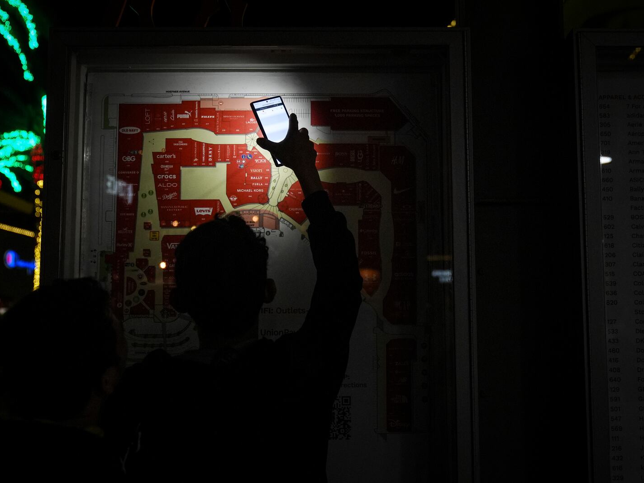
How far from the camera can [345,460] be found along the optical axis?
1.74 m

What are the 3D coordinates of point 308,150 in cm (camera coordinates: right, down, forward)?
(-4, -29, 158)

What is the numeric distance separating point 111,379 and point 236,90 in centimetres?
115

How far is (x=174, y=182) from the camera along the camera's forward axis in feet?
5.93

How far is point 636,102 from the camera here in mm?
1897

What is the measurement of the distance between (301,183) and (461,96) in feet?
2.26

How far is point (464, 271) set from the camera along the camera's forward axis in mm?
1691

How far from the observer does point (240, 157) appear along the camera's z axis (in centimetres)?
182

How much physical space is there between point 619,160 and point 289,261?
1.27m

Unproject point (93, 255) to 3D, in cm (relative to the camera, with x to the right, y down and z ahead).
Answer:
(-82, 5, 179)

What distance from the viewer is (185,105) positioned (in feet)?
6.03

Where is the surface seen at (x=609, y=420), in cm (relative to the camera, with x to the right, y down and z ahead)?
(99, 62, 174)

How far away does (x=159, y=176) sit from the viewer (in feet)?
5.93

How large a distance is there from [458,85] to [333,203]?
1.98 ft

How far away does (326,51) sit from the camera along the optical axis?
5.88ft

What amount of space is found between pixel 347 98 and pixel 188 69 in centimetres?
60

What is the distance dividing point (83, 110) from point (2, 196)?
333 cm

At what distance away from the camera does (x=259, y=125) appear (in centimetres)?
180
